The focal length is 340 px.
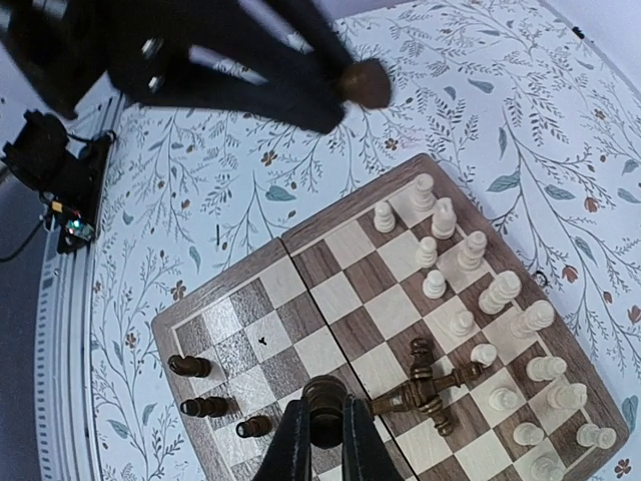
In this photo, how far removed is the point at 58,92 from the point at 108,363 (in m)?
0.317

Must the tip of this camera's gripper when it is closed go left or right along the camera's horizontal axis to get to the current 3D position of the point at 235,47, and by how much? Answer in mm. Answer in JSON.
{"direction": "left", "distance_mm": 24}

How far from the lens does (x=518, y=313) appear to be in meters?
0.206

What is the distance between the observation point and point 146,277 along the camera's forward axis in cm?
32.6

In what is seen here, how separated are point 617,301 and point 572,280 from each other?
49 millimetres

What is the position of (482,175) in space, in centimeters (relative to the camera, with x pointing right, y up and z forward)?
(14.4, 5.6, 28.2)

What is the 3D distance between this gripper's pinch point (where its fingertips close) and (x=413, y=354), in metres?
0.131

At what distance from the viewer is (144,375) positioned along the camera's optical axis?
28.1 cm

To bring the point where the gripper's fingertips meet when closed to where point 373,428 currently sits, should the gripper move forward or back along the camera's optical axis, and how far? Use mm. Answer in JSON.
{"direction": "back", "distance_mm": 20}

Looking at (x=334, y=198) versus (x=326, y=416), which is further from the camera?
(x=334, y=198)

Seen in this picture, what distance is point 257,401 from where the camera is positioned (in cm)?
22.6

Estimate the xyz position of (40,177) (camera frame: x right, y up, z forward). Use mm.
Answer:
(-354, 76, 325)

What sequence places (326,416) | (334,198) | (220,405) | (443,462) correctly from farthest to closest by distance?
(334,198) → (220,405) → (443,462) → (326,416)

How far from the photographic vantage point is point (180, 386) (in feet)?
0.802

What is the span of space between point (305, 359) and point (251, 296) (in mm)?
66

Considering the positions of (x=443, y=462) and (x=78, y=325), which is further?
(x=78, y=325)

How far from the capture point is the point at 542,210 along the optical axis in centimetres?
25.4

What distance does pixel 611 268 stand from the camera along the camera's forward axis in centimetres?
21.7

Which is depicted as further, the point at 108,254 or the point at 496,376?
the point at 108,254

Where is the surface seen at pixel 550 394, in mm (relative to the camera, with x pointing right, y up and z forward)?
(151, -103, 175)

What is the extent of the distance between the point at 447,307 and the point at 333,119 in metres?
0.170

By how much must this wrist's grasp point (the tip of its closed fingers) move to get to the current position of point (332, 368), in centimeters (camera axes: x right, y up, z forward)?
(0.6, -3.7, 13.0)

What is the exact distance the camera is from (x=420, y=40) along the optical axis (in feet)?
1.238

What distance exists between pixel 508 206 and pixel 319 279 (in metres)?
0.172

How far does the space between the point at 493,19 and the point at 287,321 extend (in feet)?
1.542

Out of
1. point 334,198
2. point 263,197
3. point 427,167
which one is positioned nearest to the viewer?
point 427,167

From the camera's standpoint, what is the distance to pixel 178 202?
356mm
